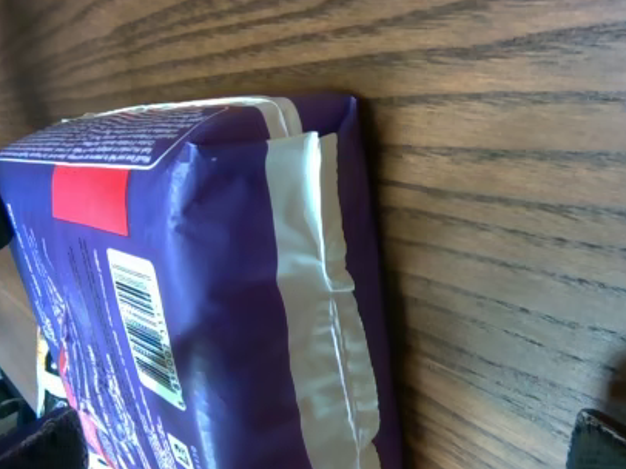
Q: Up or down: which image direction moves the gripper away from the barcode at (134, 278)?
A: down
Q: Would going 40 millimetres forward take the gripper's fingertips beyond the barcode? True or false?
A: true
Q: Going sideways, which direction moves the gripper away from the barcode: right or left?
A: right
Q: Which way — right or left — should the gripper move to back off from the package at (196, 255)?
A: right
